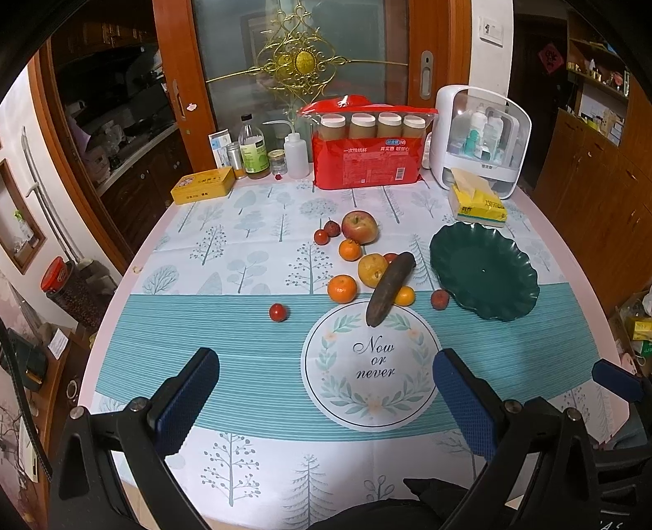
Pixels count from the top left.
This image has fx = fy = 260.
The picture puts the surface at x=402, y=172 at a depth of 61.6 cm.
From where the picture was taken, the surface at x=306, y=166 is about 68.5 cm away.
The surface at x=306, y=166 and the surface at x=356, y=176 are 16.2 cm apart.
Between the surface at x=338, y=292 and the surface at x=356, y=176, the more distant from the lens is the surface at x=356, y=176.
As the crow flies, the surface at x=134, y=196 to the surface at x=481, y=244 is 172.9 cm.
